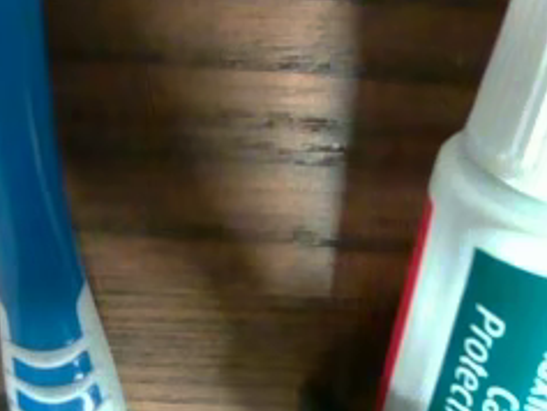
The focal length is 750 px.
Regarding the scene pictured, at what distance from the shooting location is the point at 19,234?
73mm

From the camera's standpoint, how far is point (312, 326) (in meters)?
0.095

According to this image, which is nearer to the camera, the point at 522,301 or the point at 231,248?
the point at 522,301

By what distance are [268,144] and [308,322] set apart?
0.025 m

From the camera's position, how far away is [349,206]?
86 mm

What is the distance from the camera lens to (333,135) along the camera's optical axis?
0.082 metres

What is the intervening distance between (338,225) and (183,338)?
0.081 feet

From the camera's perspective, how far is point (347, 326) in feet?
0.311

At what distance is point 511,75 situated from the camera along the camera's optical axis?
0.211ft

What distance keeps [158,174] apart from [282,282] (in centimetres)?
2.0

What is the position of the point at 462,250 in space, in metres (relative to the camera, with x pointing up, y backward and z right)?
(-0.004, -0.069, 0.016)

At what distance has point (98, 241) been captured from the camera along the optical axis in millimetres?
86

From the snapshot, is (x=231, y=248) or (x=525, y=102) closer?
(x=525, y=102)

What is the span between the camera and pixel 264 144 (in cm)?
8.2

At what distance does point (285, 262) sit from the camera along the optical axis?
90mm

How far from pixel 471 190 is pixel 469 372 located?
1.7cm

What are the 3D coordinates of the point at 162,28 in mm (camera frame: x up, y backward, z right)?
(18, -74, -11)

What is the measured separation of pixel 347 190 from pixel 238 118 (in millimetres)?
15

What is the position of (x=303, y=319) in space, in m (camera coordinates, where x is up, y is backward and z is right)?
(-0.014, -0.094, 0.003)

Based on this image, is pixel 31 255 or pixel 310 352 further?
pixel 310 352

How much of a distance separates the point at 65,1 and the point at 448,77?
0.129 ft
